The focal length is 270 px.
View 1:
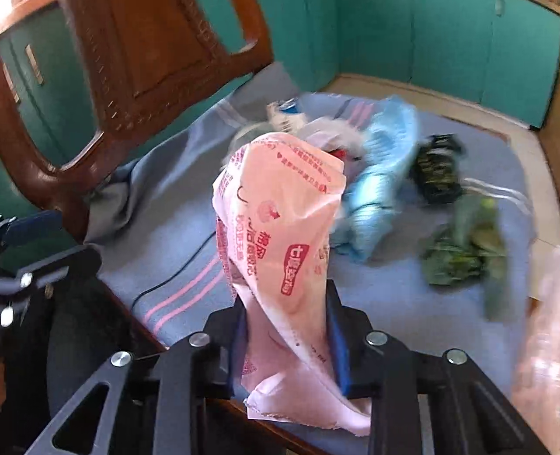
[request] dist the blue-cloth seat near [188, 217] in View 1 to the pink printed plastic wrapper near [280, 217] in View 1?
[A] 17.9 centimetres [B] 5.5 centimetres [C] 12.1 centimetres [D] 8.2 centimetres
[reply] A
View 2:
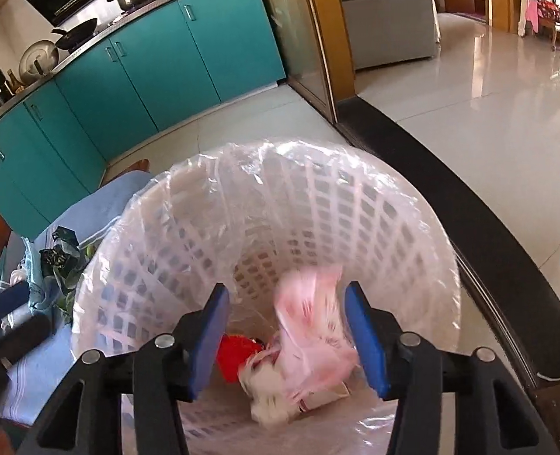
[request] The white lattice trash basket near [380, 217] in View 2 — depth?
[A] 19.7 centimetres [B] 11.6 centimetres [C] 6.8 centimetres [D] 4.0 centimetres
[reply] A
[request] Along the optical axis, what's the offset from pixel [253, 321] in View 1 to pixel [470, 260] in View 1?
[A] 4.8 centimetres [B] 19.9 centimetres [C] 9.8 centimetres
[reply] A
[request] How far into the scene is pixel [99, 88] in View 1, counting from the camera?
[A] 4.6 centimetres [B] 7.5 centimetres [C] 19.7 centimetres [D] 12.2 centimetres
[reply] C
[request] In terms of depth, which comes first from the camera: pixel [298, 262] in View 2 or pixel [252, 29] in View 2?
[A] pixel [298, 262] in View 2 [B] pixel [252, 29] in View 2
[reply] A
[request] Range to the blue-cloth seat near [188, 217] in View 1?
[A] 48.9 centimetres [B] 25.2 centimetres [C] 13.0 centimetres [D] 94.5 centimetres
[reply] B
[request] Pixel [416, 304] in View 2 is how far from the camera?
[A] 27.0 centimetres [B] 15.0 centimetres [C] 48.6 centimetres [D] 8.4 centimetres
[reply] B
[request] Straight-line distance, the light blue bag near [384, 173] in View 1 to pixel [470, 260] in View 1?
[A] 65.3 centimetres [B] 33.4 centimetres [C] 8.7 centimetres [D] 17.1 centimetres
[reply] C
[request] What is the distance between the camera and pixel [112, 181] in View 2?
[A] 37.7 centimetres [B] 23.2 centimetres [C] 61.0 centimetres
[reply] A
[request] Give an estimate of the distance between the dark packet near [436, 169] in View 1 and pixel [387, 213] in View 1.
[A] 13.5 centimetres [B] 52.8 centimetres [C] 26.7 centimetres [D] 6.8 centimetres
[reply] D
